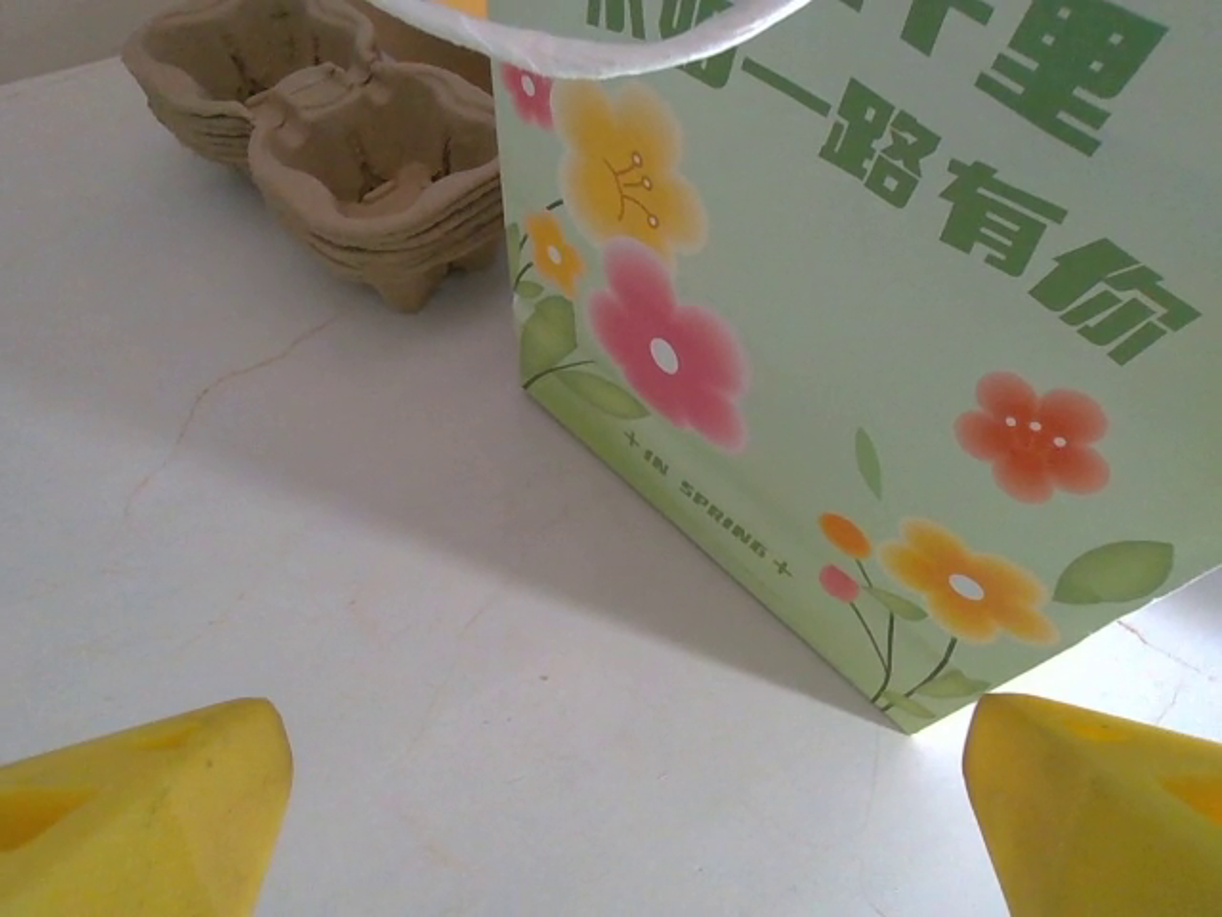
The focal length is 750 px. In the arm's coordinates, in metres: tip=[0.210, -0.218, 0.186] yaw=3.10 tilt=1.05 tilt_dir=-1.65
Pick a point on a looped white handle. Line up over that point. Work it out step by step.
Looped white handle: pixel (642, 58)
Going straight down, the gripper lands at: (598, 876)
Error right in the picture ≈ 0.004 m
Error up in the picture ≈ 0.101 m
Picture right, in the arm's axes = (cos(yaw), sin(yaw)) = (cos(3.10), sin(3.10)) = (-0.999, 0.042)
Picture up, in the arm's axes = (-sin(yaw), cos(yaw)) = (-0.042, -0.999)
Move = error right · picture right + error up · picture up = 0.004 · (-0.999, 0.042) + 0.101 · (-0.042, -0.999) = (-0.008, -0.101) m
New position = tip + move = (0.210, -0.218) + (-0.008, -0.101) = (0.202, -0.319) m
Length of the move = √((-0.008)² + (-0.101)²) = 0.101 m
Lined up before the move (within 0.02 m)? 0.101 ≥ 0.02, so no
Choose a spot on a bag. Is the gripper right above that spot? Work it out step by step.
Bag: pixel (867, 268)
Going straight down, the gripper lands at: (598, 876)
Error right in the picture ≈ 0.050 m
Error up in the picture ≈ 0.091 m
Picture right, in the arm's axes = (cos(yaw), sin(yaw)) = (cos(3.10), sin(3.10)) = (-0.999, 0.042)
Picture up, in the arm's axes = (-sin(yaw), cos(yaw)) = (-0.042, -0.999)
Move = error right · picture right + error up · picture up = 0.050 · (-0.999, 0.042) + 0.091 · (-0.042, -0.999) = (-0.054, -0.089) m
New position = tip + move = (0.210, -0.218) + (-0.054, -0.089) = (0.156, -0.307) m
Length of the move = √((-0.054)² + (-0.089)²) = 0.104 m
Lined up (within 0.02 m)? 0.104 ≥ 0.02, so no
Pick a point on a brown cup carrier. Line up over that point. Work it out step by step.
Brown cup carrier: pixel (367, 151)
Going straight down, the gripper lands at: (598, 876)
Error right in the picture ≈ -0.111 m
Error up in the picture ≈ 0.295 m
Picture right, in the arm's axes = (cos(yaw), sin(yaw)) = (cos(3.10), sin(3.10)) = (-0.999, 0.042)
Picture up, in the arm's axes = (-sin(yaw), cos(yaw)) = (-0.042, -0.999)
Move = error right · picture right + error up · picture up = -0.111 · (-0.999, 0.042) + 0.295 · (-0.042, -0.999) = (0.098, -0.299) m
New position = tip + move = (0.210, -0.218) + (0.098, -0.299) = (0.308, -0.517) m
Length of the move = √(0.098² + (-0.299)²) = 0.315 m
Lined up before the move (within 0.02 m)? 0.315 ≥ 0.02, so no
